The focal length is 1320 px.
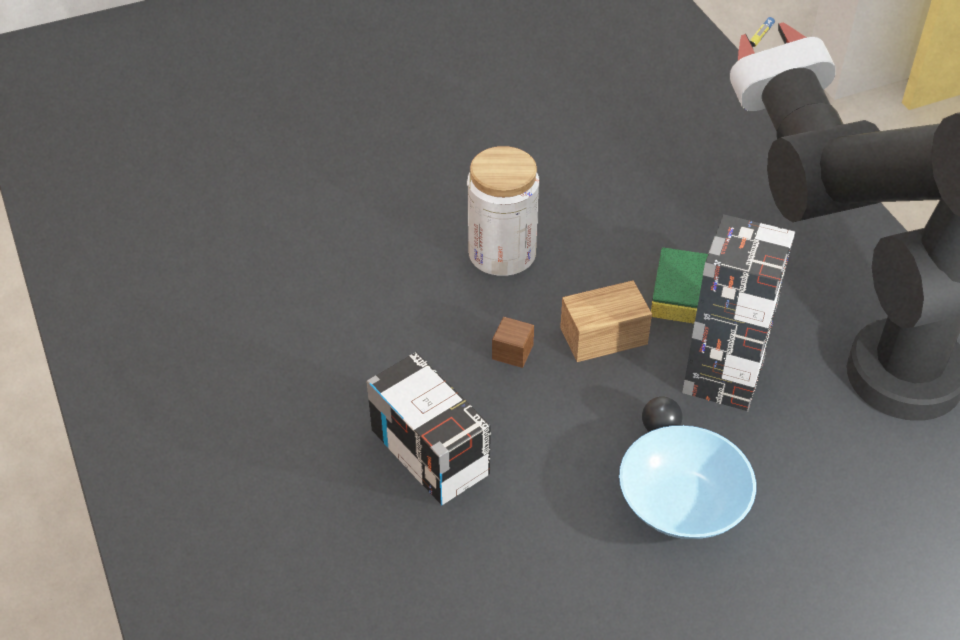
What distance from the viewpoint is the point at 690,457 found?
54.26 inches

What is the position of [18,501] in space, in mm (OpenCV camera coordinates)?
(-858, 337, 2462)

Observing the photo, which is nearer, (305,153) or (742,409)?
(742,409)

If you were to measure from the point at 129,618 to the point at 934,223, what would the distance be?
2.820 ft

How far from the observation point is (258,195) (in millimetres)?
1670

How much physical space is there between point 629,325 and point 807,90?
13.56 inches

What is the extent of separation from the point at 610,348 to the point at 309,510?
383 mm

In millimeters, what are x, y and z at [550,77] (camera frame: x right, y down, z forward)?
(97, -335, 1830)

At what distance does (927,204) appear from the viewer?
300.1cm

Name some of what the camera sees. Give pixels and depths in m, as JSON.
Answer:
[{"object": "box", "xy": [736, 310], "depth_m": 1.332}, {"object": "cube", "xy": [512, 342], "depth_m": 1.454}]

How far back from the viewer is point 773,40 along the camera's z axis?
3.420 meters

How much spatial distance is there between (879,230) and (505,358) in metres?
0.509

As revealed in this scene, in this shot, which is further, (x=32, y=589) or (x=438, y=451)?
(x=32, y=589)

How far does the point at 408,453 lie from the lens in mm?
1358

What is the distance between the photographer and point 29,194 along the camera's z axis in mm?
1672

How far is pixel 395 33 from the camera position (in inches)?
74.81

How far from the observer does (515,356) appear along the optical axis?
1465mm

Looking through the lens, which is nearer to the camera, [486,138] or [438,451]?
[438,451]
